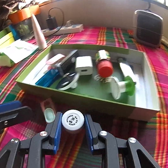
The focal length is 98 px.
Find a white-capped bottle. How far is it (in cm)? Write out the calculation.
Position in the image: (72, 120)
Edges: (67, 130), (78, 110)
Span in pixels = sqrt((78 - 67)^2 + (130 - 110)^2) = 23 px
Actual span ≈ 2.7 cm
Depth = focal length * actual span / span in pixels = 98 * 2.7 / 23 = 11.5 cm
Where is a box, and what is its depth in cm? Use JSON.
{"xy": [88, 99], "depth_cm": 11.8}
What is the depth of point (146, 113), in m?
0.10
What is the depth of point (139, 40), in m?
0.26
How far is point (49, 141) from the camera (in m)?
0.07
